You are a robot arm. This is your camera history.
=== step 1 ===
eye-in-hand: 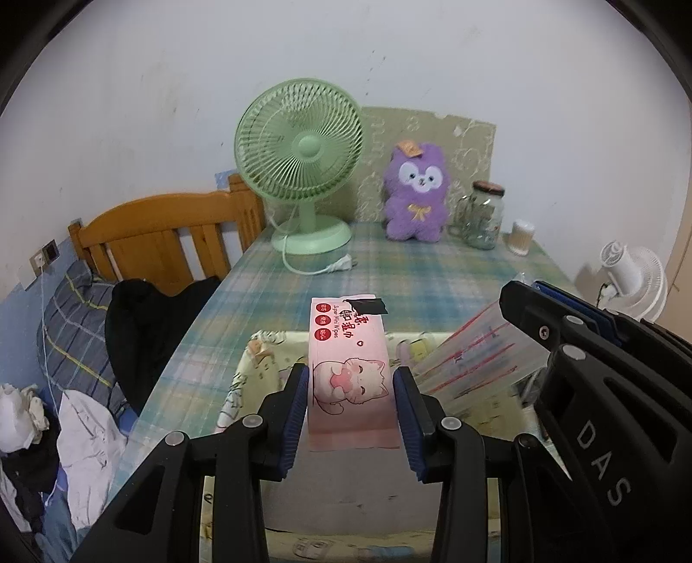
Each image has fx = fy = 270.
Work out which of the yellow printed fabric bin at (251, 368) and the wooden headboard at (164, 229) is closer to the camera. The yellow printed fabric bin.
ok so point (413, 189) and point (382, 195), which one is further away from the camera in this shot Point (382, 195), I'd say.
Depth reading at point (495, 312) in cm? It's about 13.9 cm away.
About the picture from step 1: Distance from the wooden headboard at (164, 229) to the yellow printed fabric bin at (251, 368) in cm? Just about 71.6 cm.
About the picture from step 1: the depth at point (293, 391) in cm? Around 9.7 cm.
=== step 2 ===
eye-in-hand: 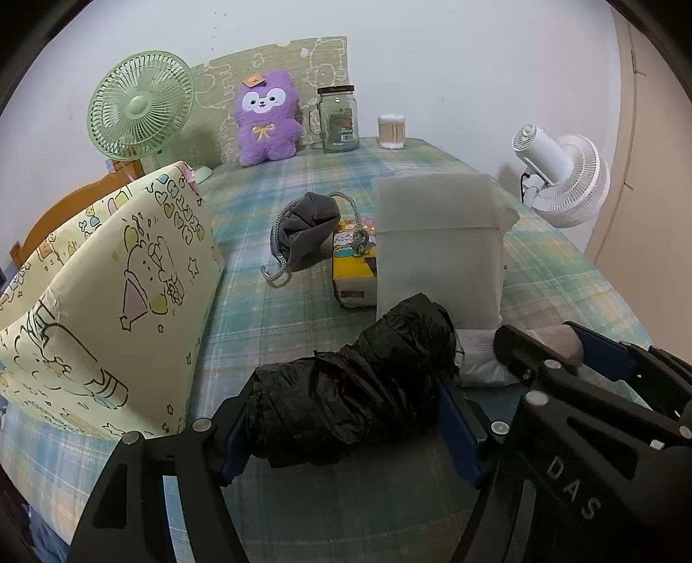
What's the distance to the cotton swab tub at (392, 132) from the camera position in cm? Approximately 45.2 cm.
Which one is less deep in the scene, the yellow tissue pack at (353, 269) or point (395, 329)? Point (395, 329) is the nearer one.
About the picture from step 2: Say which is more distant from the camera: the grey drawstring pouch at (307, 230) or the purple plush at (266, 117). The purple plush is the more distant one.
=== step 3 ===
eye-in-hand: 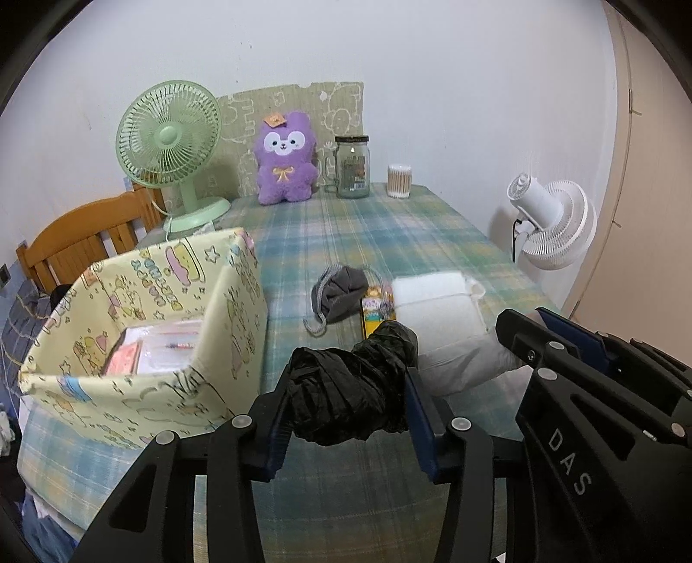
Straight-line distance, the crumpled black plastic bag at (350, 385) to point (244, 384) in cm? About 8.1 cm.
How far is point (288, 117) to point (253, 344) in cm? Estimated: 55.6 cm.
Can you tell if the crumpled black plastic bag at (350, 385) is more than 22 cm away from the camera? no
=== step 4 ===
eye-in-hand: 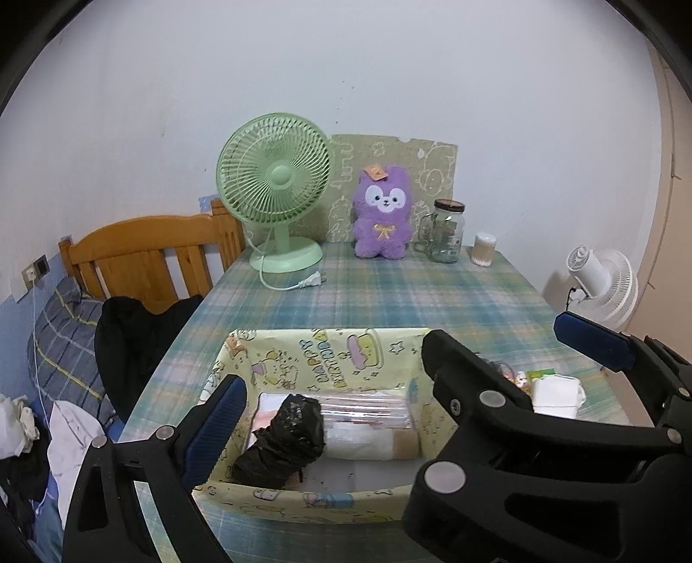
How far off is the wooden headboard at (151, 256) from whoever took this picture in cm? About 67.8 cm.
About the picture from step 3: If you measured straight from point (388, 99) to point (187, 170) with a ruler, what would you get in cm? I get 49.3 cm.
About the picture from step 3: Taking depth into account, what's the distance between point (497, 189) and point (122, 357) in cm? That's roughly 95.5 cm.
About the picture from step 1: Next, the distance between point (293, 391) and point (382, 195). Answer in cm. Roughly 58.5 cm.
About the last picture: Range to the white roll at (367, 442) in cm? Its depth is about 21.9 cm.
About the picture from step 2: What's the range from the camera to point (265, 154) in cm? 46.0 cm or so.
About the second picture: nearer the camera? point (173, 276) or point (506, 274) Point (173, 276) is closer to the camera.
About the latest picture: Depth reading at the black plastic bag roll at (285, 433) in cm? Around 19.5 cm.
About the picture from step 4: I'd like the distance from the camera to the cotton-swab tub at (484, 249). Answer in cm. About 57.6 cm.
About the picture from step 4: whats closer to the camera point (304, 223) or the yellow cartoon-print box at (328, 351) It looks like the yellow cartoon-print box at (328, 351) is nearer.
